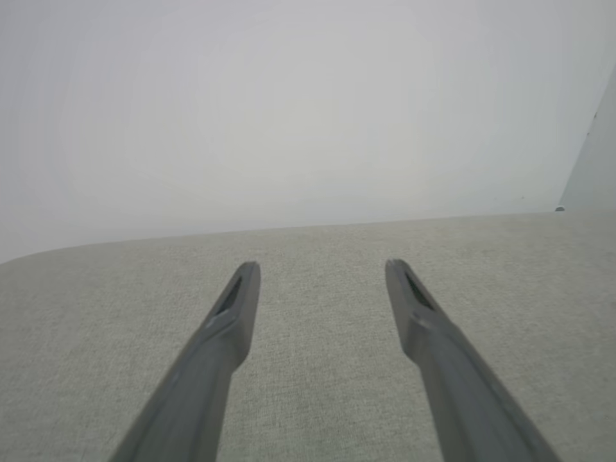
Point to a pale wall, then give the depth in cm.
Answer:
(237, 95), 50.1 cm

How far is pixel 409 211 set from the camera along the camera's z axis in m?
0.66

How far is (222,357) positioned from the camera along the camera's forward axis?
7.5 centimetres

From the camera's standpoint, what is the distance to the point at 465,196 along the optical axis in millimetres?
665

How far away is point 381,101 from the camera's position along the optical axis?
0.54m

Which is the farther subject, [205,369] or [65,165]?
[65,165]

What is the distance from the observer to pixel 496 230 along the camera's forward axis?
39.7 cm

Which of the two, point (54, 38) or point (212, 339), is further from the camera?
point (54, 38)

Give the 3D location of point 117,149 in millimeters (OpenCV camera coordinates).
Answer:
(-310, -134, 518)

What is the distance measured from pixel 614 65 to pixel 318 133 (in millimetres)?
612

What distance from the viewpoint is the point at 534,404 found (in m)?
0.20

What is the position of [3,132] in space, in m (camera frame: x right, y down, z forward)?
(-0.468, -0.151, 0.480)

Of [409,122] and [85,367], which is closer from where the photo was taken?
[85,367]

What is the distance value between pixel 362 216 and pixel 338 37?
325 mm

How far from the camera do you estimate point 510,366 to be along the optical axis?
0.22m

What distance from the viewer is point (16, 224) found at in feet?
1.81

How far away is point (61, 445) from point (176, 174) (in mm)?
432

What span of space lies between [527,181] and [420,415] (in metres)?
0.68
